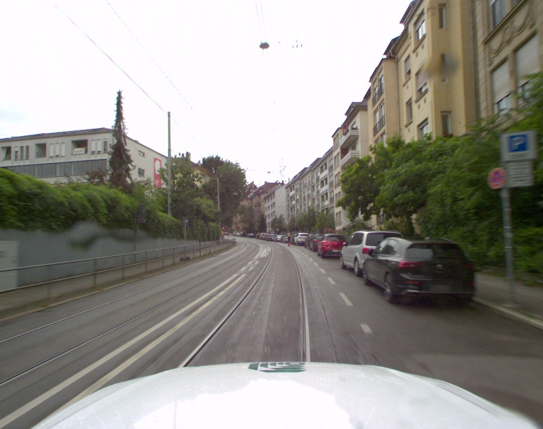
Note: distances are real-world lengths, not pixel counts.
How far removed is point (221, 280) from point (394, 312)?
6326 millimetres

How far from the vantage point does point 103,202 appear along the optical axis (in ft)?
52.3

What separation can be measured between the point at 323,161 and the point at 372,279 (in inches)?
2354

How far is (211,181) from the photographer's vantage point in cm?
7735

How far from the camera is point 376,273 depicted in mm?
8808

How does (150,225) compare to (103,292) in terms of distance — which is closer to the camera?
(103,292)

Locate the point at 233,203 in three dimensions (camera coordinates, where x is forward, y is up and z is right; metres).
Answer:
(80.13, 2.44, -8.65)

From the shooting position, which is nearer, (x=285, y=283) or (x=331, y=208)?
(x=285, y=283)

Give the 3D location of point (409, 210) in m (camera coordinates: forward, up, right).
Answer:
(19.95, 0.23, 7.90)

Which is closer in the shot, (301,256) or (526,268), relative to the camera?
(526,268)

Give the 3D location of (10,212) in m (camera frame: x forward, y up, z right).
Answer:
(10.59, 0.03, -7.96)

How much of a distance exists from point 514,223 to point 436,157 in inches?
234

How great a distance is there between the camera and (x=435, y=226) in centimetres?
1494

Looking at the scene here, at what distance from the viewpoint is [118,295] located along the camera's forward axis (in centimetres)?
925

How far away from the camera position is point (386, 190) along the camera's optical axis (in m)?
16.4

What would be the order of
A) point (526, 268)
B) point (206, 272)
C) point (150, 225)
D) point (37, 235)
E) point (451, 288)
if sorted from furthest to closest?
point (150, 225) → point (206, 272) → point (37, 235) → point (526, 268) → point (451, 288)

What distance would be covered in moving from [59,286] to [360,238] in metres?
9.98

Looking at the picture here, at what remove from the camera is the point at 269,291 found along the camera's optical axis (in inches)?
356

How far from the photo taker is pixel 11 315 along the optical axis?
7.08 meters

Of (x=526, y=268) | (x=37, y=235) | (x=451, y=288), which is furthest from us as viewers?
(x=37, y=235)

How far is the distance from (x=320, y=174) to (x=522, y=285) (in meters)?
62.1

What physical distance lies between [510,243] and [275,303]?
8068 millimetres

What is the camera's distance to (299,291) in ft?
28.4
